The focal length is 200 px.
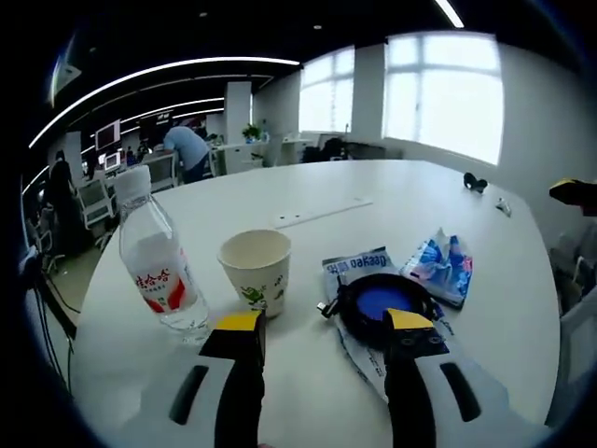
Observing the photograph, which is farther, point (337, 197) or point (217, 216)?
point (337, 197)

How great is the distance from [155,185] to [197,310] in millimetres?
2340

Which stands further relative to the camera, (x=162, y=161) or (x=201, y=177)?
(x=201, y=177)

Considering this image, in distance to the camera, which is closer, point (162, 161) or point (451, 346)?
point (451, 346)

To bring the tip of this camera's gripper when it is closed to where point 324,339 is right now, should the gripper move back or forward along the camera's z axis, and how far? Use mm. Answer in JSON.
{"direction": "forward", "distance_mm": 57}

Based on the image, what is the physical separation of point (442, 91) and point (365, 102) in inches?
50.98

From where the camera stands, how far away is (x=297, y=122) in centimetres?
415.3

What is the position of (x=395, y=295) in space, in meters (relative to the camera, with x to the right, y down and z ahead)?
(0.094, 0.079, 0.217)

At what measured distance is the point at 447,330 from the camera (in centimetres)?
16.6

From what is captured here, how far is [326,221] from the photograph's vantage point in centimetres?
41.9

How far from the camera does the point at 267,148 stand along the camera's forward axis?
217.9 cm

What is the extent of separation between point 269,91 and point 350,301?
21.108 feet

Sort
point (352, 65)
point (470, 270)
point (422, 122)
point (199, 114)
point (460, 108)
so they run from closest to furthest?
1. point (470, 270)
2. point (460, 108)
3. point (422, 122)
4. point (352, 65)
5. point (199, 114)

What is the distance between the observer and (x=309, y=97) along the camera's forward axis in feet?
11.933

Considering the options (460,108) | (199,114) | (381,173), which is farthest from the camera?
(199,114)

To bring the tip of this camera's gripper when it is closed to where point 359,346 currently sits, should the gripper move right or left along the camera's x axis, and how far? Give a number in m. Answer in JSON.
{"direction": "right", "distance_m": 0.042}

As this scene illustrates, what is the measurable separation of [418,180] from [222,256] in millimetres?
921

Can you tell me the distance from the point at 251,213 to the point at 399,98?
9.248 ft

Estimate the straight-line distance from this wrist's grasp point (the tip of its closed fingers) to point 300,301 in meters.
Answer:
0.110

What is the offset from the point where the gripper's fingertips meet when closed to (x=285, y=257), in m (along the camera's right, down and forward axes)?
(-0.027, -0.026, 0.050)

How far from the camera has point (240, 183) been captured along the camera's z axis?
2.256 feet

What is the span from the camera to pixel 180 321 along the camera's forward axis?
5.11 inches

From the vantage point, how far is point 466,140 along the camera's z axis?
1.652m

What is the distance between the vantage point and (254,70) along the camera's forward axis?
3.698 metres

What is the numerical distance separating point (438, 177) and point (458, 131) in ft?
4.857

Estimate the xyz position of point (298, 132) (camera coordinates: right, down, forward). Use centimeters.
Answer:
(-48.0, -230.0, 421.7)

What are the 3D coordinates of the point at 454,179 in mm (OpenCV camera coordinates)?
(878, -325, 1024)
